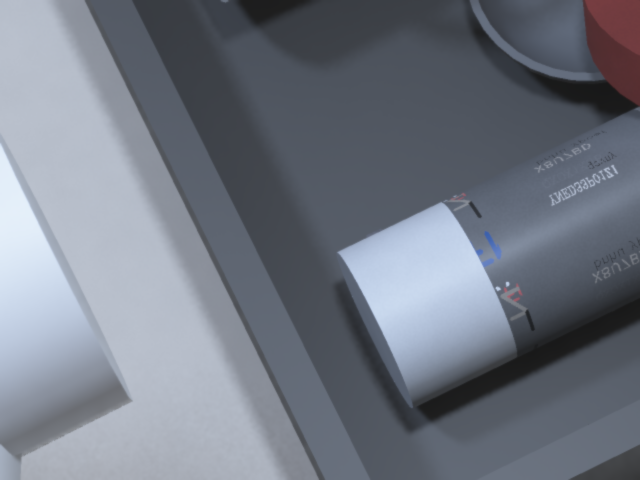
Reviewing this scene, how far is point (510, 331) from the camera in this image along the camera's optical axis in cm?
78.7

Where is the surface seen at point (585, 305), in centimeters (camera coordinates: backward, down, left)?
(-79.3, 2.2, -9.0)

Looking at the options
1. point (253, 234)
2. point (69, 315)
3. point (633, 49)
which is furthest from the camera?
point (253, 234)

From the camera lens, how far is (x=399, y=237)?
793 millimetres

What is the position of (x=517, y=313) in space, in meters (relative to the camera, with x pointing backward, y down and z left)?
(-0.784, 0.025, -0.066)

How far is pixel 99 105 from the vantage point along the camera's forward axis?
34.52 inches

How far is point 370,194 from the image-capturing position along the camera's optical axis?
854mm

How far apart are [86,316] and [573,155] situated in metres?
0.331

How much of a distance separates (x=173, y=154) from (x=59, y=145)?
0.322 ft

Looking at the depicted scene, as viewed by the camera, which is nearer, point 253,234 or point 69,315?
point 69,315

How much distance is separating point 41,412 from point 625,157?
0.338m

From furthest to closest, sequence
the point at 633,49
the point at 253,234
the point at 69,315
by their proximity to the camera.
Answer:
the point at 253,234 → the point at 633,49 → the point at 69,315

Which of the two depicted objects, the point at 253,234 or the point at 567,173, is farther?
the point at 253,234

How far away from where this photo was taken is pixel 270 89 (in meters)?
0.870

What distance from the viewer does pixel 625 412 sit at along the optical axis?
2.458ft

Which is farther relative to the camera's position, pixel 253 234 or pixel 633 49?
pixel 253 234

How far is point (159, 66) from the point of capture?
798 mm

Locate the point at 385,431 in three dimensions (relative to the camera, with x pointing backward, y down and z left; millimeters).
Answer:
(-827, 68, -23)

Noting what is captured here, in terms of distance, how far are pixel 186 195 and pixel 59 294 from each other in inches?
11.66

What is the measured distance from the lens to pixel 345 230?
2.792 ft

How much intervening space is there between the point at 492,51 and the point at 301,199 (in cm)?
9.1

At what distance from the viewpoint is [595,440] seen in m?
0.747

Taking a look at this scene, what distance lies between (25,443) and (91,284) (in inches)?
13.76
